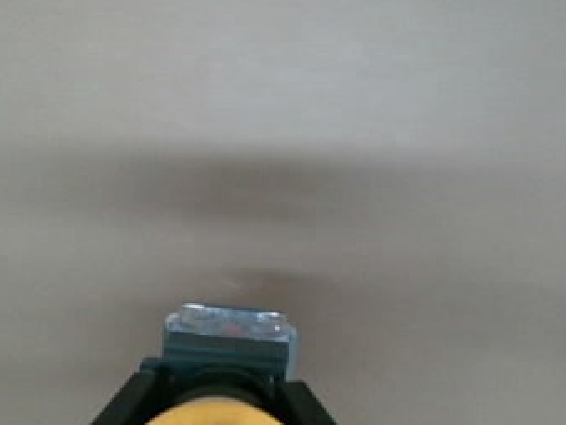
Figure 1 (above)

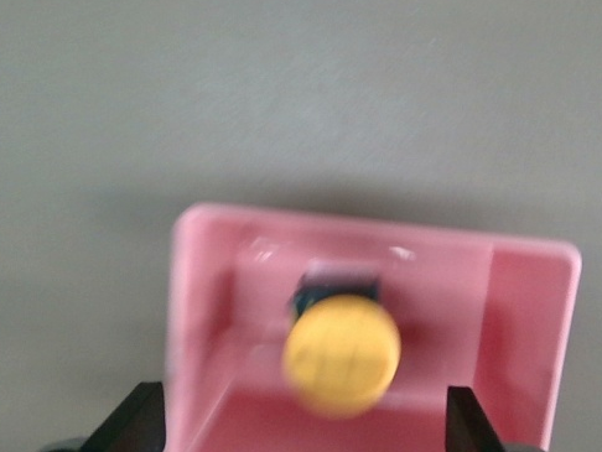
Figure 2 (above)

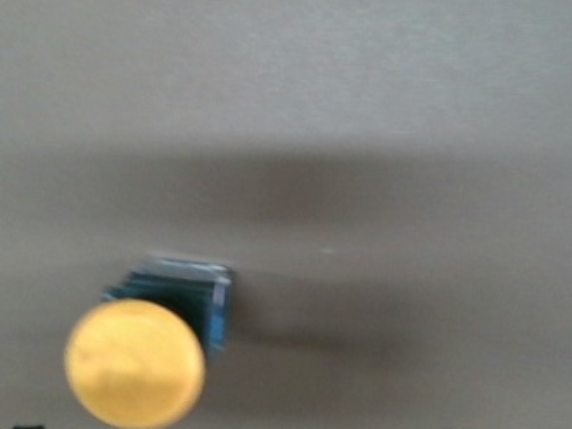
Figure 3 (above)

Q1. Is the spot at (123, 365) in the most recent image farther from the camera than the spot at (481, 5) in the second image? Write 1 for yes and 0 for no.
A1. 0

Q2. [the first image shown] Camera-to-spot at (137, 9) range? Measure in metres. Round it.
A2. 0.29 m

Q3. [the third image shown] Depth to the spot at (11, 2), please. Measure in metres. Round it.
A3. 0.25 m

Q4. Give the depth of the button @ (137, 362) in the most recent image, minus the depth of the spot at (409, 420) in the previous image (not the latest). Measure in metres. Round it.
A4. -0.05 m

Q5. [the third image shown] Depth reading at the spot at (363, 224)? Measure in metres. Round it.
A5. 0.26 m

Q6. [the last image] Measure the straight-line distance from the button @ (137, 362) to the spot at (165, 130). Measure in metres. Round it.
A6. 0.10 m

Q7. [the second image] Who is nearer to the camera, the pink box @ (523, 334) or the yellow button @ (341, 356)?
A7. the yellow button

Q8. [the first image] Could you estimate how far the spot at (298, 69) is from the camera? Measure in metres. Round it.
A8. 0.30 m

